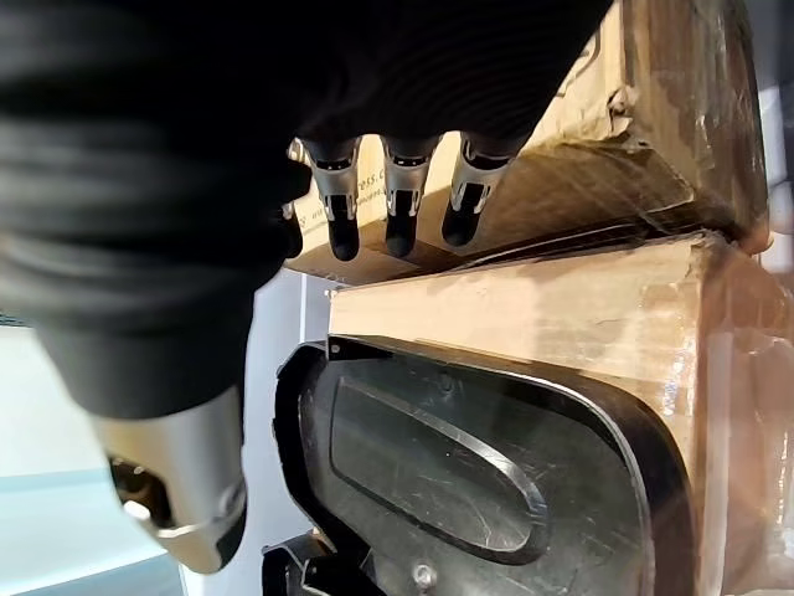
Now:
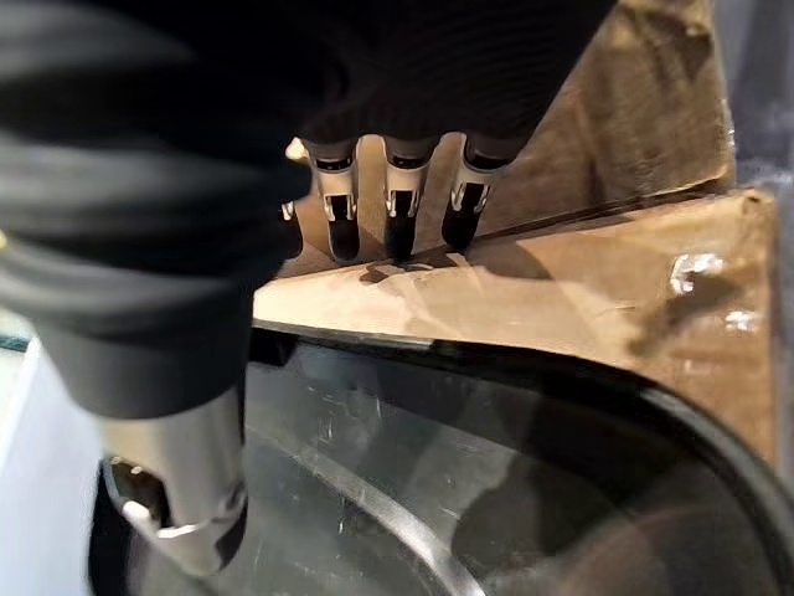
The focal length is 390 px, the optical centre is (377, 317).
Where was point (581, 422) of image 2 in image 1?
[563, 397]
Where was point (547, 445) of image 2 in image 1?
[545, 409]
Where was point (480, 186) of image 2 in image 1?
on the gripper
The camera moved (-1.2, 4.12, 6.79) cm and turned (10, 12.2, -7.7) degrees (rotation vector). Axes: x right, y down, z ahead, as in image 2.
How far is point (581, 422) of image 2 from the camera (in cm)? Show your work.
Match in image 1: (563, 397)
Lens distortion: small
With the camera's turn undone = (563, 397) rotated by (-10, -12.2, 7.7) degrees = (460, 482)
Disparity in x = 460 - 581 = -121 px
Pixels from centre = 460 - 377 = 83 px
Depth = (focal length × move right - pixels from centre × move ahead) / disparity = (390 × (-1.2) - 83 × 6.79) / (-121) = (-468 - 563.57) / (-121) = -1031.57 / (-121) = 8.5 cm
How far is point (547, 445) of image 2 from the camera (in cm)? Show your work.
Match in image 1: (545, 409)
Lens distortion: small
With the camera's turn undone = (545, 409) rotated by (-10, -12.2, 7.7) degrees = (443, 493)
Disparity in x = 443 - 547 = -104 px
Pixels from centre = 443 - 377 = 66 px
Depth = (focal length × move right - pixels from centre × move ahead) / disparity = (390 × (-1.2) - 66 × 6.79) / (-104) = (-468 - 448.14) / (-104) = -916.14 / (-104) = 8.8 cm
